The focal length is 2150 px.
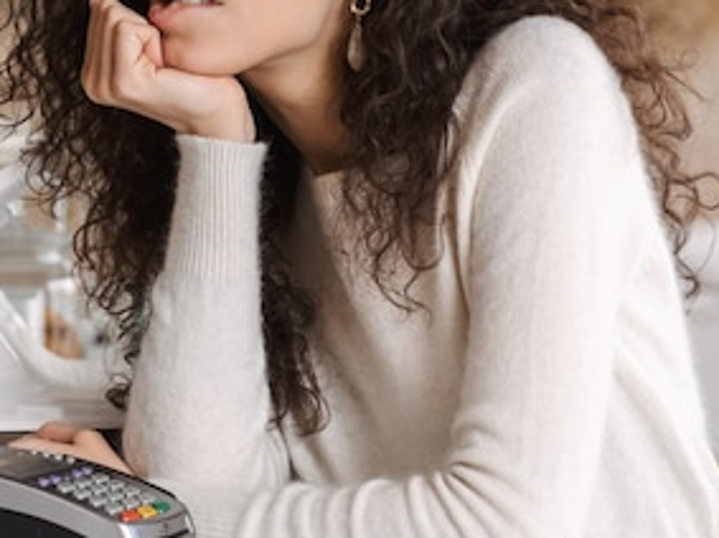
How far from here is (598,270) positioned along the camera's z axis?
3.96 feet

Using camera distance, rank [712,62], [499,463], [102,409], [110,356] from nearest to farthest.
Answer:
[499,463] < [102,409] < [110,356] < [712,62]

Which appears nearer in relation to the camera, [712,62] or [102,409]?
[102,409]

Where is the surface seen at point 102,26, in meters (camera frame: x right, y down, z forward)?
(-0.16, -0.15, 1.32)

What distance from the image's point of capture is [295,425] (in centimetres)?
140

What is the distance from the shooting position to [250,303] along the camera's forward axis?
1327 millimetres

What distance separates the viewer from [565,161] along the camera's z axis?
4.01 ft

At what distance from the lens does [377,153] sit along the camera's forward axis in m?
1.32

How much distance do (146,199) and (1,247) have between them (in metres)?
0.58

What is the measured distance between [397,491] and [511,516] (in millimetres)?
69

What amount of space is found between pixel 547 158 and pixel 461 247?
9cm

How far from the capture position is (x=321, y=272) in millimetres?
1418

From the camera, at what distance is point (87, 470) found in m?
1.22

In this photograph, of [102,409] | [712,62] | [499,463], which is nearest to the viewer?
[499,463]

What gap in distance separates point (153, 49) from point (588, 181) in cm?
28

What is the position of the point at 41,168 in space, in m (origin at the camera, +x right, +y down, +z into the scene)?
(-0.22, -0.07, 1.49)

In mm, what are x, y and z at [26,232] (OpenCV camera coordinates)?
(-321, -35, 2066)

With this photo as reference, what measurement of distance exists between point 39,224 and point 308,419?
766 millimetres

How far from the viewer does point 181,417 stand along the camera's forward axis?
132 cm

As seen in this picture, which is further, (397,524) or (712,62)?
(712,62)

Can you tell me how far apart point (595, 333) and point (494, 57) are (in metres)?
0.20

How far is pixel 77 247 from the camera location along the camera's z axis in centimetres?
155
